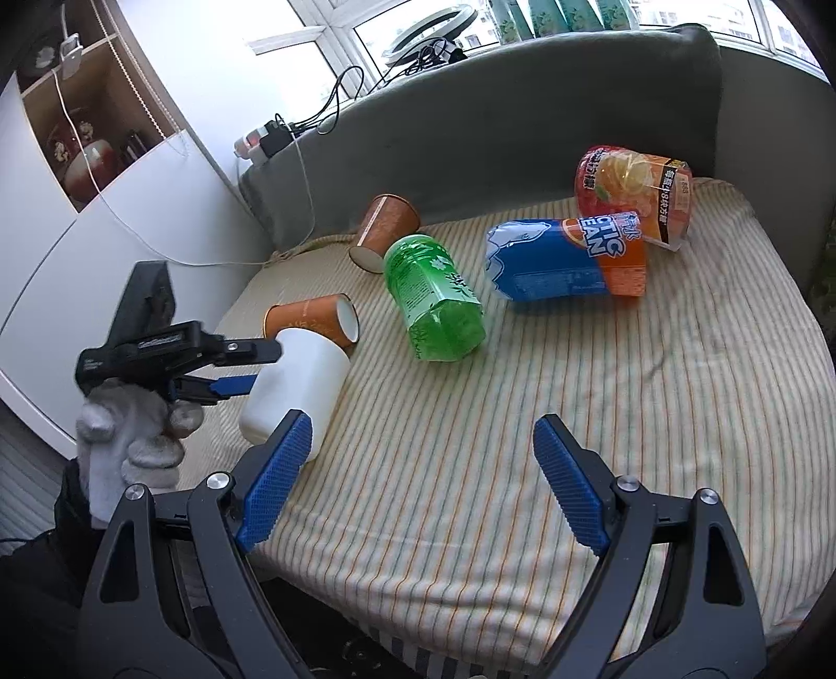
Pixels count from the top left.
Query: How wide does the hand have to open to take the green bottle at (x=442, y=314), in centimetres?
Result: The estimated width of the green bottle at (x=442, y=314) is 5.3cm.
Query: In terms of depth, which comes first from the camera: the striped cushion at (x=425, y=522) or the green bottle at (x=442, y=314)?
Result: Weighing the striped cushion at (x=425, y=522) against the green bottle at (x=442, y=314) for camera distance, the nearer is the striped cushion.
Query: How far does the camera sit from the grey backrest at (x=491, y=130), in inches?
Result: The grey backrest at (x=491, y=130) appears at a camera distance of 13.8in.
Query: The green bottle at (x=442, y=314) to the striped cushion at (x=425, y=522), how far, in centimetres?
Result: The Euclidean distance from the green bottle at (x=442, y=314) to the striped cushion at (x=425, y=522) measures 14.1cm.
